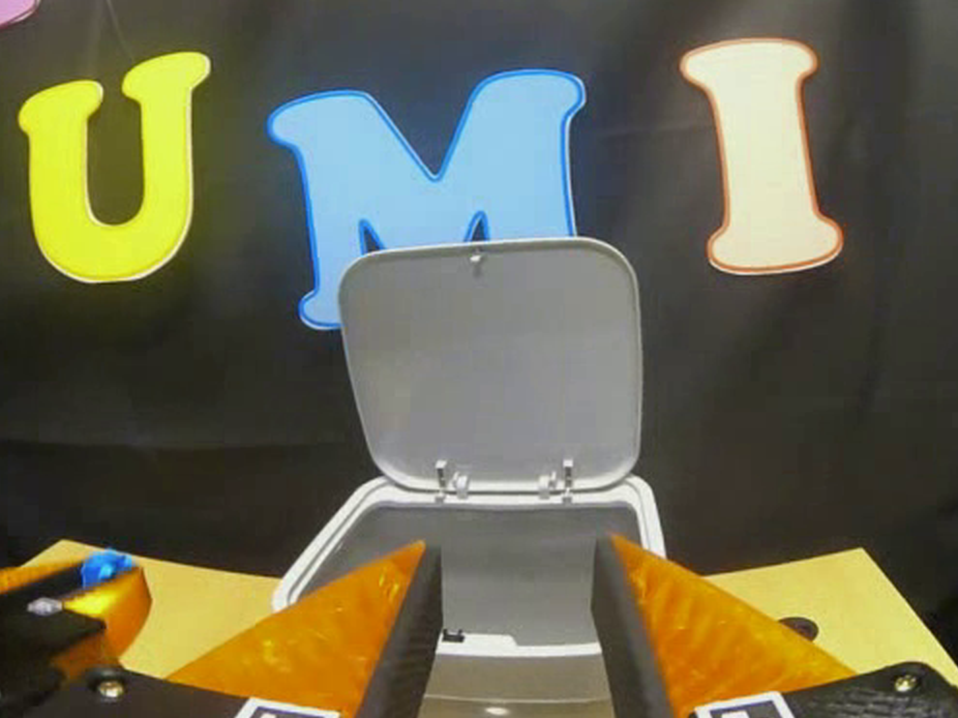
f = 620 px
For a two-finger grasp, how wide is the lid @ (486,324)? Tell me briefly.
20.0 cm or so.
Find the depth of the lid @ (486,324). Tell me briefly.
About 39.5 cm from the camera.
